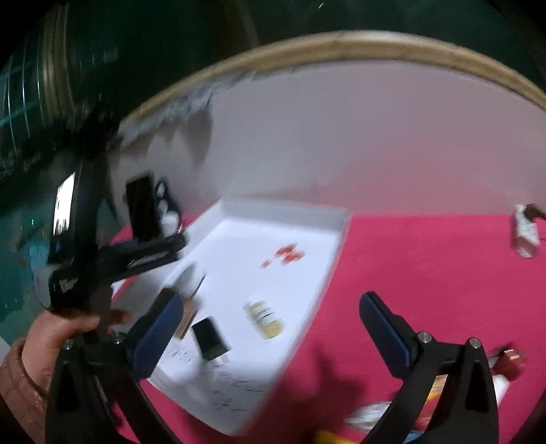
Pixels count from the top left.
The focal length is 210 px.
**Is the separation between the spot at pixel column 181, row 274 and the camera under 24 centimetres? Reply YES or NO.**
NO

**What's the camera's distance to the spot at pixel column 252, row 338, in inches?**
Approximately 8 inches.

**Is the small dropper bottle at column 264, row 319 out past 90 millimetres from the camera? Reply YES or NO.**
YES

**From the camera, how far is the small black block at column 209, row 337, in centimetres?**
Depth: 19 centimetres.

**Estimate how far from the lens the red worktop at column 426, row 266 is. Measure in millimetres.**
It's 216 millimetres away.

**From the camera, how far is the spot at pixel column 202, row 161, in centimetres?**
I'd estimate 36 centimetres.

